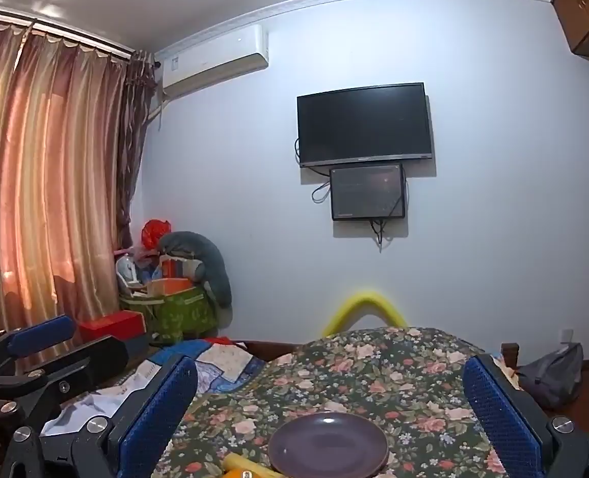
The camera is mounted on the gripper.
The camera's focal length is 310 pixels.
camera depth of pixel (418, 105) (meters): 1.49
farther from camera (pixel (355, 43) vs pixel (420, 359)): pixel (355, 43)
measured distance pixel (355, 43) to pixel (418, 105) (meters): 0.59
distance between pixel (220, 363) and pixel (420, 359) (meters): 0.78
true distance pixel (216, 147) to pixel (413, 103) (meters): 1.27
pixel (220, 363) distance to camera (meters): 1.17
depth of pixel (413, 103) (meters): 1.49
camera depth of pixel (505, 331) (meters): 1.43
